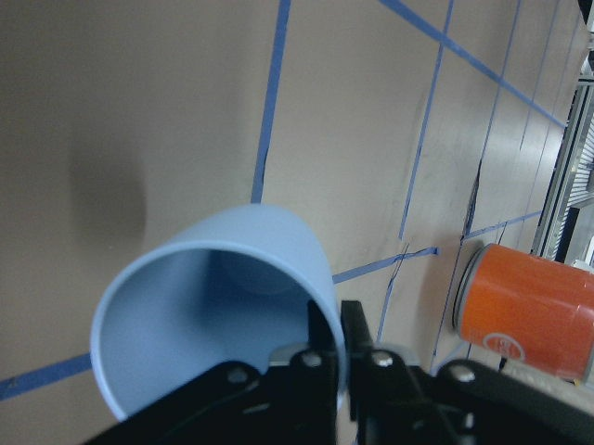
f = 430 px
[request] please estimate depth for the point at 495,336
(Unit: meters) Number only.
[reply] 0.700
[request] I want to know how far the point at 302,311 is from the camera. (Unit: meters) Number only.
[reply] 0.213
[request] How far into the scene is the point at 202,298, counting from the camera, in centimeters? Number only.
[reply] 20.2
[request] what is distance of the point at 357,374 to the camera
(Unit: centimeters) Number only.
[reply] 11.9
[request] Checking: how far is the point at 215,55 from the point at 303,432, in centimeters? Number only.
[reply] 20.5
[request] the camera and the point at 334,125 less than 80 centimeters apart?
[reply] Yes
